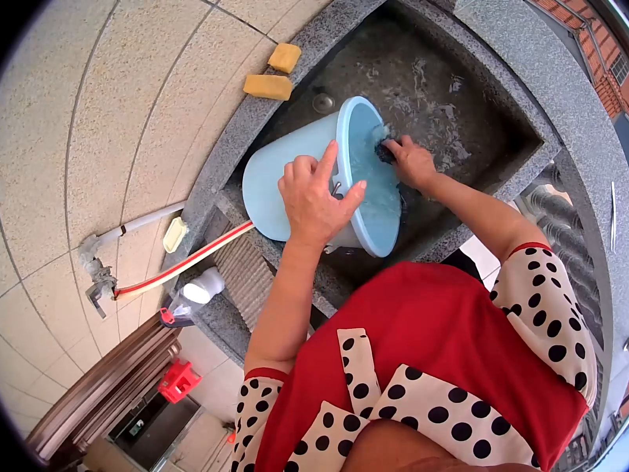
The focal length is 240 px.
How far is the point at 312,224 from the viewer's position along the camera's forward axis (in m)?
0.324

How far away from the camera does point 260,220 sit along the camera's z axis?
1.773 feet

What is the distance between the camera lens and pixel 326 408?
0.628 feet

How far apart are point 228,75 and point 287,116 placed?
0.250 meters

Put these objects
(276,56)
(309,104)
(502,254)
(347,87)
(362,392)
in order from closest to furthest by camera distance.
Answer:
(362,392) → (502,254) → (276,56) → (347,87) → (309,104)

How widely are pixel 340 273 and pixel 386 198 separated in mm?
273

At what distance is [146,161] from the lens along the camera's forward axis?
391 millimetres

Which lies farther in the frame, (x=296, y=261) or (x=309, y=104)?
(x=309, y=104)

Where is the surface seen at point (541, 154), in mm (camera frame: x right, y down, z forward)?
(436, -165, 295)

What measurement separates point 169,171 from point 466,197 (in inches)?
24.25

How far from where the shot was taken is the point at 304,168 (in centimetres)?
33.1

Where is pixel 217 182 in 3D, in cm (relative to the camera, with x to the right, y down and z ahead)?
(-24.5, -13.5, 56.8)

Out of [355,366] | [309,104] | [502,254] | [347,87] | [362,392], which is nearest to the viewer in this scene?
[362,392]

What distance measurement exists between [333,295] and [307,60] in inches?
21.76

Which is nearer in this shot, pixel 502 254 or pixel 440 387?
pixel 440 387

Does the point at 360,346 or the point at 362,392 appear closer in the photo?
the point at 362,392

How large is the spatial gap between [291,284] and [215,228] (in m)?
0.606

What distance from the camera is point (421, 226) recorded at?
617 millimetres

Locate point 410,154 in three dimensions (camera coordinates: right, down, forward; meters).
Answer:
(0.189, -0.164, 0.438)

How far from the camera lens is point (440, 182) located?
0.379 meters

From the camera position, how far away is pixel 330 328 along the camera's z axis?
0.303 meters

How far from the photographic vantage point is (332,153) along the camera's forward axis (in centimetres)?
32.9

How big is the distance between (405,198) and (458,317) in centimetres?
39.2
